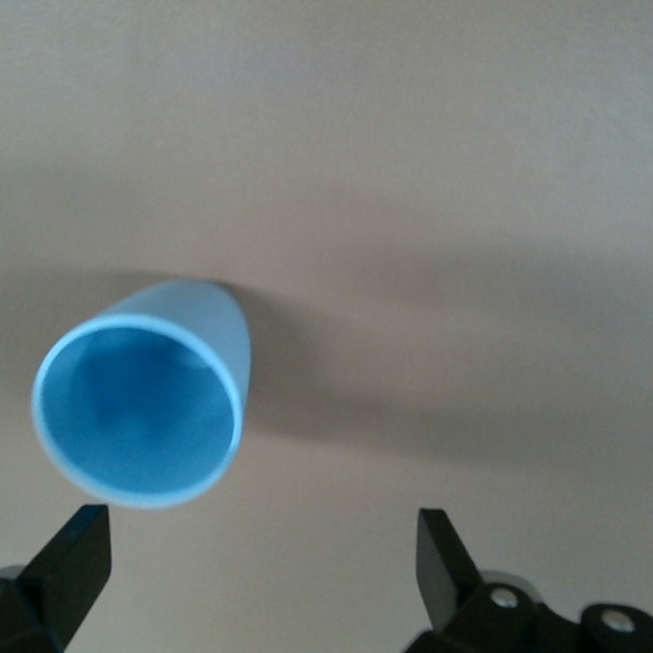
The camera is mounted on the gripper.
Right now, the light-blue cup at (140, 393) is 12.8 centimetres from the gripper tips.
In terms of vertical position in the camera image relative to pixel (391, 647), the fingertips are further up.
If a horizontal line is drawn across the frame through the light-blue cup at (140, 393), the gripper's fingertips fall below it.
